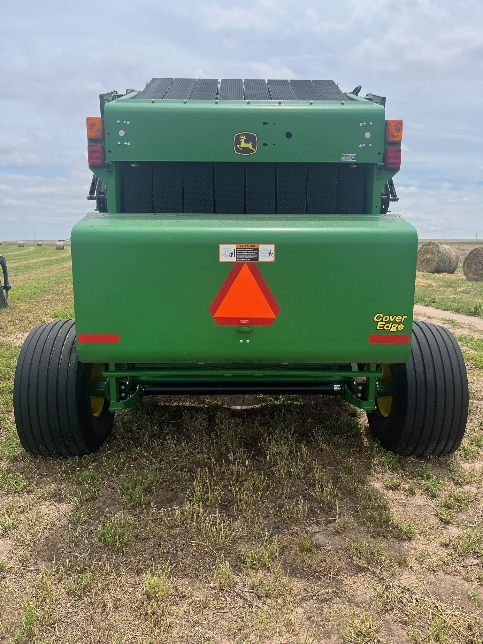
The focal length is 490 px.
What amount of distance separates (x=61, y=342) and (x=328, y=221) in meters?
2.06

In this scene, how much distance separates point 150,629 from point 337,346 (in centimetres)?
161

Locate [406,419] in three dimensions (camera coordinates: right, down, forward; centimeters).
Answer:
(114, 67, 337)

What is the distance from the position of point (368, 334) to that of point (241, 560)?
4.40ft

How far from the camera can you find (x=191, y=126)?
124 inches

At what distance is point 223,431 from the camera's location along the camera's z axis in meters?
3.95

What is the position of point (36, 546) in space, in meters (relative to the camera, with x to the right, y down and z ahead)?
(-1.08, 1.18, 2.56)

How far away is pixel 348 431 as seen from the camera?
4070 mm

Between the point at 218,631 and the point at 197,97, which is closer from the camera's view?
the point at 218,631

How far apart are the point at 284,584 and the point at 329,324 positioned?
1307 mm

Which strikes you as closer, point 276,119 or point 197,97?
point 276,119

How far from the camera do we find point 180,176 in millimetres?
3412

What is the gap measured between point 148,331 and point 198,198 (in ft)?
4.00

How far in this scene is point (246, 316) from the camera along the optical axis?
2660 millimetres

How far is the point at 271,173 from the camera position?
3.42m

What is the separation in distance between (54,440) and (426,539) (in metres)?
2.44

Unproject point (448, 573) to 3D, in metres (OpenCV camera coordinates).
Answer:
(1.00, 1.21, 2.36)

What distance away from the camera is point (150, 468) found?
3322mm

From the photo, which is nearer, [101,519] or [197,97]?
[101,519]

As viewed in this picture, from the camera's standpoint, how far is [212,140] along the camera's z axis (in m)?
3.19

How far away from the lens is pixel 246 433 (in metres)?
3.95

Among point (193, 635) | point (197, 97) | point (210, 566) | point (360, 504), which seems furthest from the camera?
point (197, 97)

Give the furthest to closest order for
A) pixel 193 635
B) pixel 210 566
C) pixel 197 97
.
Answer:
pixel 197 97 > pixel 210 566 > pixel 193 635
